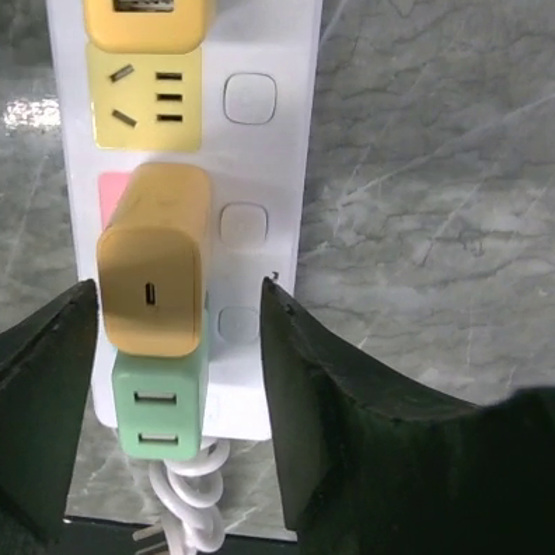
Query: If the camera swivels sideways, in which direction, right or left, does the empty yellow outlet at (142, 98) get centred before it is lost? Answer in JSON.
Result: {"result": "left"}
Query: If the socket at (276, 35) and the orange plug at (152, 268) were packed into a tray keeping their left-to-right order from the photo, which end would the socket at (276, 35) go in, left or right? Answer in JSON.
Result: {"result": "right"}
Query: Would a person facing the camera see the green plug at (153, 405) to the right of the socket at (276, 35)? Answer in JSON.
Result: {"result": "yes"}
